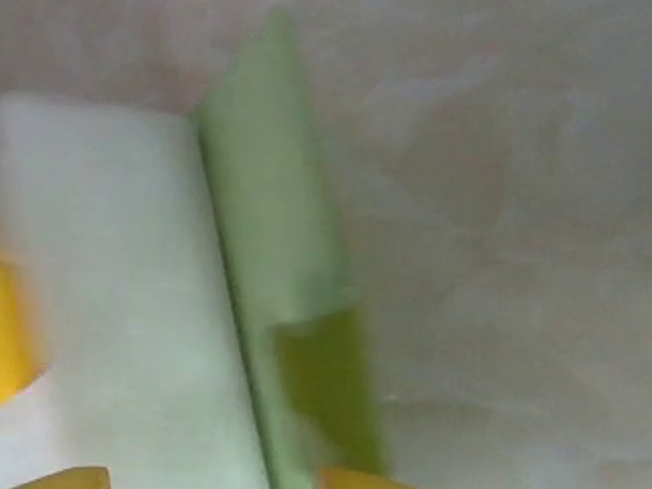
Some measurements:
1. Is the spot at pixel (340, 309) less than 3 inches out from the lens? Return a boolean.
False
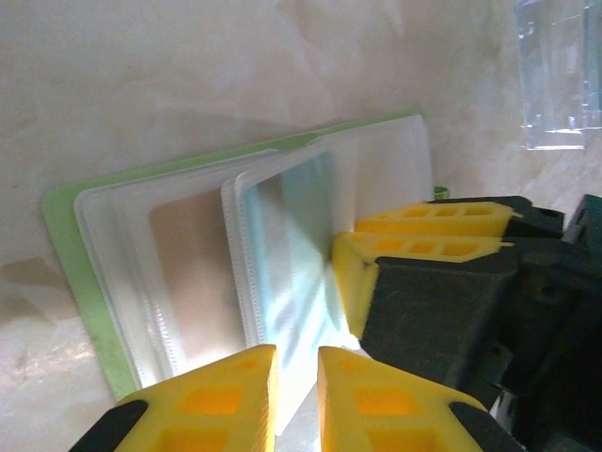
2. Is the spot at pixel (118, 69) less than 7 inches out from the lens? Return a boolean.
True
